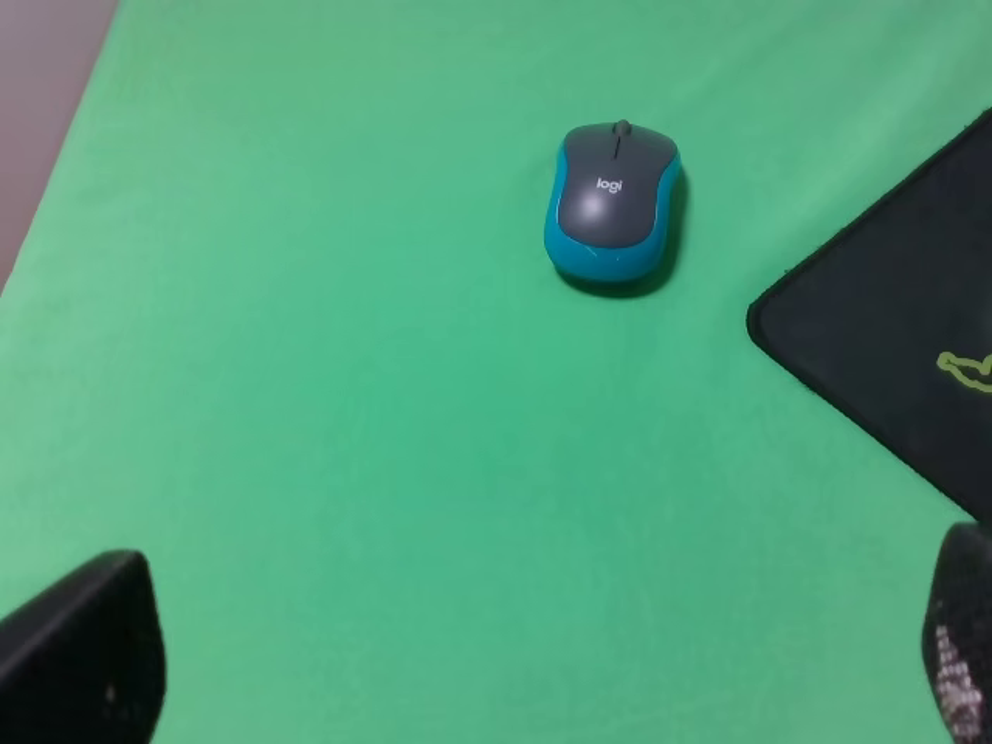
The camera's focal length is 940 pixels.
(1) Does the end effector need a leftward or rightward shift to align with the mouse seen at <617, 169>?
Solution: Right, I think.
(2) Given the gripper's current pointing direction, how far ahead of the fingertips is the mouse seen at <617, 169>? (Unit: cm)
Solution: Estimated 31.8 centimeters.
